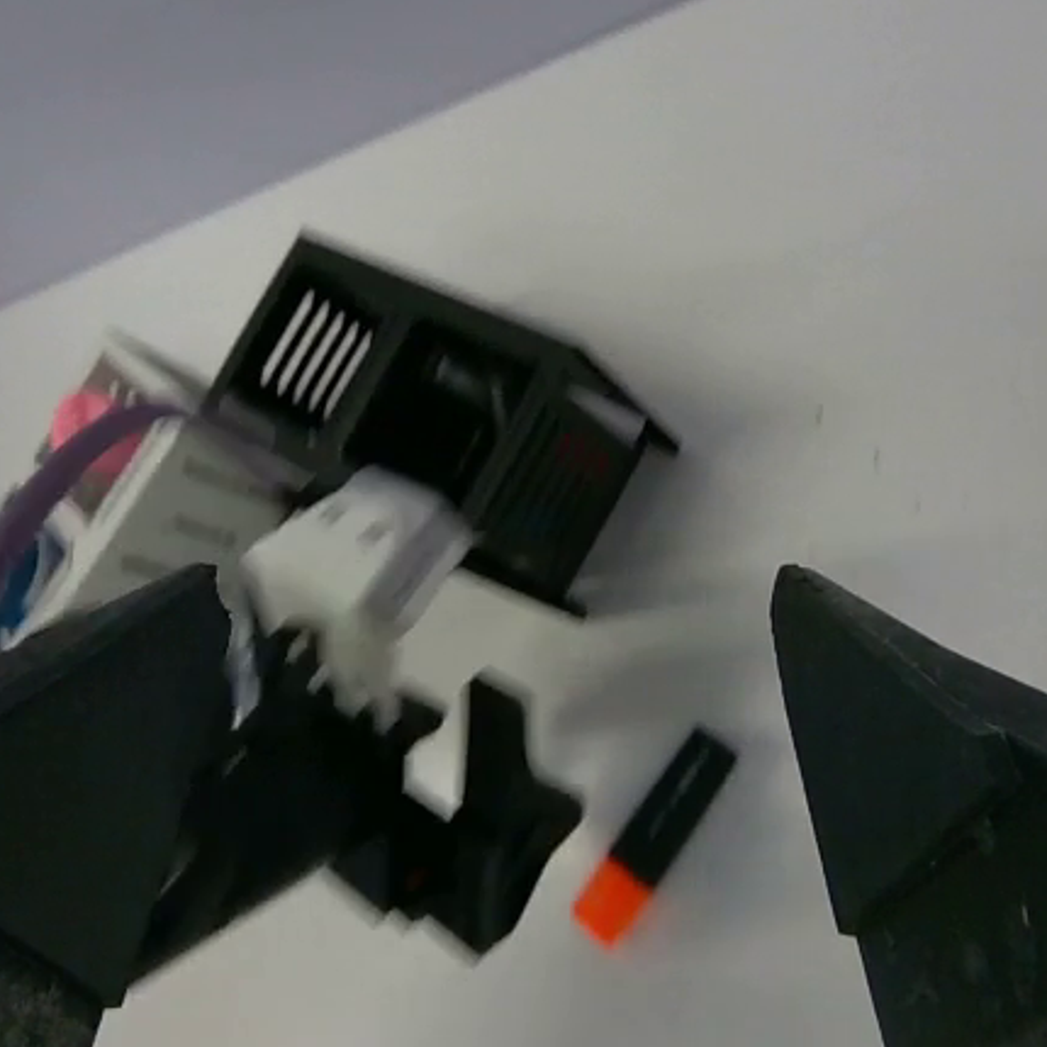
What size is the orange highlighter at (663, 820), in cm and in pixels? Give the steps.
True size ~ 10.4 cm
Opposite edges: (591, 934), (716, 739)
Size in the image = sqrt((716 - 591)**2 + (934 - 739)**2) = 232 px
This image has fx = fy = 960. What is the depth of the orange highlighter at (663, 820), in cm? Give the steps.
Depth = focal length * true size / size in the image = 960 * 10.4 / 232 = 43.0 cm
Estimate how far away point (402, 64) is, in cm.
62.8
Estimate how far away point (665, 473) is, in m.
0.496
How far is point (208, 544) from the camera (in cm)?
54.0
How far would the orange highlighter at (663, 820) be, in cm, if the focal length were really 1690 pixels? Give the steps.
Depth = focal length * true size / size in the image = 1690 * 10.4 / 232 = 75.8 cm
